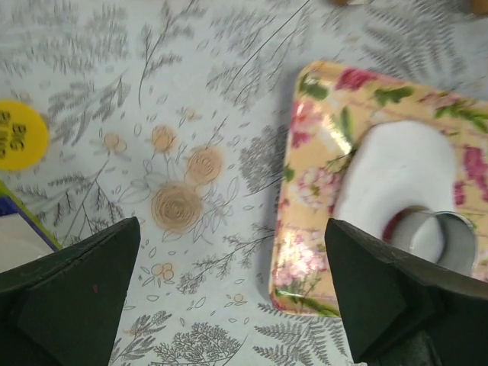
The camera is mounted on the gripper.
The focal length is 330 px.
Prompt: To move the floral board at column 348, row 99 to the centre of the picture, should it be slid left or right?
Response: left

Prompt: If this photo were printed as a transparency, would the yellow disc appear on the right or left when viewed face-down?
Response: right

Prompt: If someone slid the yellow disc farther out on the gripper's same side, would it move right or left as seen by the camera?
Response: left

